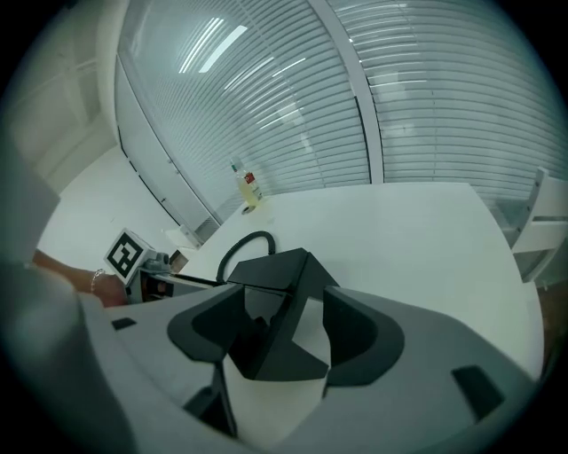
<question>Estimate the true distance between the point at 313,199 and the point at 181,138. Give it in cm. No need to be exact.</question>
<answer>79 cm</answer>
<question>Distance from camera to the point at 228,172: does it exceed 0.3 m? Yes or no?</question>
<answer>yes</answer>
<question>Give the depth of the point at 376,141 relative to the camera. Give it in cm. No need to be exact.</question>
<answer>25 cm</answer>
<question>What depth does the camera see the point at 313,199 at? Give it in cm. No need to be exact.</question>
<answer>39 cm</answer>
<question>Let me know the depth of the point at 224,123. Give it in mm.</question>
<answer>420 mm</answer>
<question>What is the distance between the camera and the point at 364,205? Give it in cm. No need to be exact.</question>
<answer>28 cm</answer>
